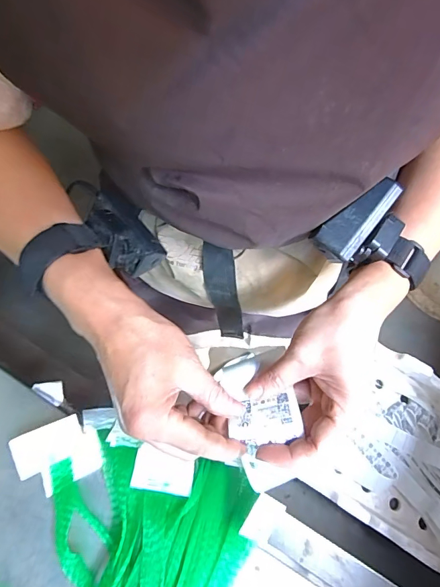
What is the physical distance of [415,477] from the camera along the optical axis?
1.110 m

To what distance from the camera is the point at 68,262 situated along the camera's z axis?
272mm

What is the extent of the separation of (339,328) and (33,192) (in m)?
0.237

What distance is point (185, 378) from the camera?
26.9 cm

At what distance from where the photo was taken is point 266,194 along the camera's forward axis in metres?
0.257

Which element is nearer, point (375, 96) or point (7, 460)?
point (375, 96)

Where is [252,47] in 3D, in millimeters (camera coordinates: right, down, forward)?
(16, -117, 178)

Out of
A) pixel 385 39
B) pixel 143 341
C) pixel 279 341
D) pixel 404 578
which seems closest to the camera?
pixel 385 39

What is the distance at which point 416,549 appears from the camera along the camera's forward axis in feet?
3.149

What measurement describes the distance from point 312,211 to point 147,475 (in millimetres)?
300

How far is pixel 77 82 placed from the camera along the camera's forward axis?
20.9cm

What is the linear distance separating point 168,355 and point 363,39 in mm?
208

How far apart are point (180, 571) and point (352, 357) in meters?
0.254

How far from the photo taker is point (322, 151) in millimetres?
219

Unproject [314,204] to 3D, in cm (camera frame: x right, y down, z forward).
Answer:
(6.3, -5.9, 25.3)

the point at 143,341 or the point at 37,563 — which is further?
the point at 37,563

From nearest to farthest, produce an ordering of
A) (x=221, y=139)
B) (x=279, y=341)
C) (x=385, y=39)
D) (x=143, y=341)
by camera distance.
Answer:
(x=385, y=39) < (x=221, y=139) < (x=143, y=341) < (x=279, y=341)

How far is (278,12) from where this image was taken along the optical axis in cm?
16.4

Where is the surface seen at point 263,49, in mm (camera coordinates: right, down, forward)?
(21, -116, 179)

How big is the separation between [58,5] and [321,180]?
16.2 centimetres

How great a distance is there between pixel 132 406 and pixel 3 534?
0.277 metres

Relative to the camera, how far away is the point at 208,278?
38.5 centimetres
